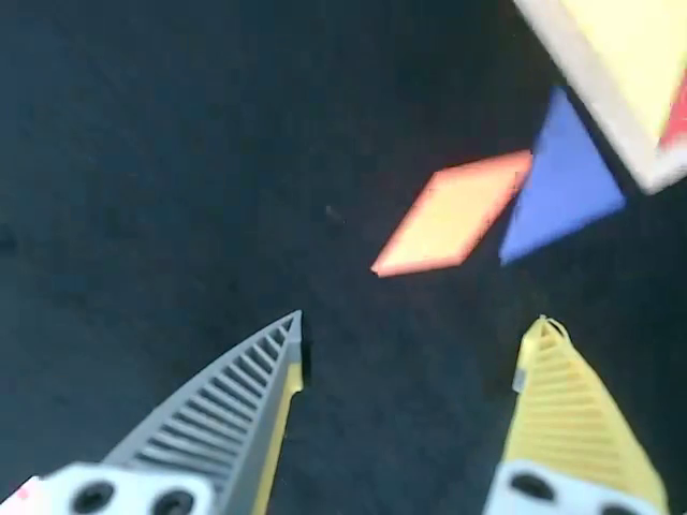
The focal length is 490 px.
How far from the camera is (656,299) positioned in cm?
18.8

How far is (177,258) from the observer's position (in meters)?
0.233

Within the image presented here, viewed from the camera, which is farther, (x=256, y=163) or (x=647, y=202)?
(x=256, y=163)

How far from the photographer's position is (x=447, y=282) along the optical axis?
205 millimetres

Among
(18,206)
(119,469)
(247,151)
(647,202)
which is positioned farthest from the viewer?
(18,206)

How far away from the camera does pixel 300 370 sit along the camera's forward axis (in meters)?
0.113

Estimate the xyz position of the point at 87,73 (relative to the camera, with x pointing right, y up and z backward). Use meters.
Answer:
(-0.112, 0.081, -0.224)

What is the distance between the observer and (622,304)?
19.1cm

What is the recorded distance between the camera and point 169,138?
0.221 meters

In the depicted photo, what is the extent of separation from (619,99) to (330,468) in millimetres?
201

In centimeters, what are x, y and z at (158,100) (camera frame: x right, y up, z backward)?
(-7.7, 6.7, -21.9)

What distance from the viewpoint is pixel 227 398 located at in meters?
0.094

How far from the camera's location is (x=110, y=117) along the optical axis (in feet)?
0.741

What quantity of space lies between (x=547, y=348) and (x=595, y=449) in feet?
0.105

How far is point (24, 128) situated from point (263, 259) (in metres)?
0.135

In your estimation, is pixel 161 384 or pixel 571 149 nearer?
pixel 571 149

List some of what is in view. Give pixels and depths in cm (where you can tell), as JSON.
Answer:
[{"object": "purple triangle", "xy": [558, 178], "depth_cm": 18.6}, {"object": "orange parallelogram", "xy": [451, 212]}]

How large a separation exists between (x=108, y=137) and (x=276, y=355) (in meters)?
0.168
